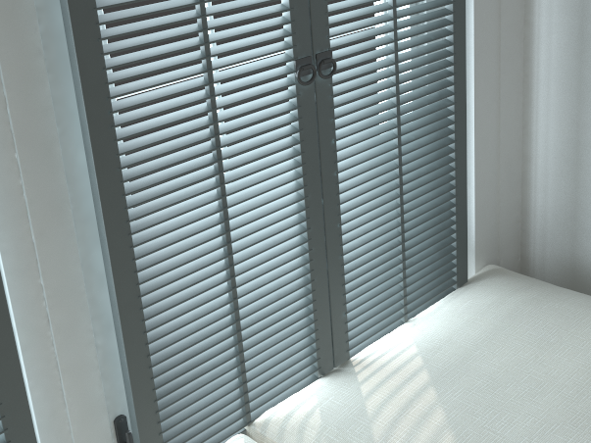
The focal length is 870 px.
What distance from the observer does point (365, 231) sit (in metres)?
1.62

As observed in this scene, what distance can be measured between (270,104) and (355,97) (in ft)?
0.68

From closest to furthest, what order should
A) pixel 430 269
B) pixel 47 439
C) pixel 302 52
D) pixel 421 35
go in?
pixel 47 439
pixel 302 52
pixel 421 35
pixel 430 269

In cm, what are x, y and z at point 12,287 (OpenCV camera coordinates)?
(-39, 9, 119)

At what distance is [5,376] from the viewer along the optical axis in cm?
115

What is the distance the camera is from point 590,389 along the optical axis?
147 cm

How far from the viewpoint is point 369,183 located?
63.7 inches

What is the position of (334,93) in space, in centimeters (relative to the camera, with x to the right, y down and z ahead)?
(7, -22, 148)

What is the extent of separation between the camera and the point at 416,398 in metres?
1.49

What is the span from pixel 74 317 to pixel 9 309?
0.33 feet

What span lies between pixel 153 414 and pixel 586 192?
1082mm

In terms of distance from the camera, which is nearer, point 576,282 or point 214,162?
point 214,162

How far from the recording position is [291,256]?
1.50m

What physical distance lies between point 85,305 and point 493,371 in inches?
28.2

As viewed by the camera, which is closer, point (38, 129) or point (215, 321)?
point (38, 129)

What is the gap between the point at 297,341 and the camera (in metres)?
1.55

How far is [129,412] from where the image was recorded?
4.39ft

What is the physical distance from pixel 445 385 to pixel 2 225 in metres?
0.79

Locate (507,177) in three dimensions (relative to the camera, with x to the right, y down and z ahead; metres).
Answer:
(0.48, -0.10, 1.97)

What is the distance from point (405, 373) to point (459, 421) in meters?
0.16

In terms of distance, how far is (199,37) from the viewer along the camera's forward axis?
126cm

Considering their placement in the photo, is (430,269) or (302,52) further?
(430,269)

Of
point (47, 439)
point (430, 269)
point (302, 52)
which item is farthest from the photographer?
point (430, 269)
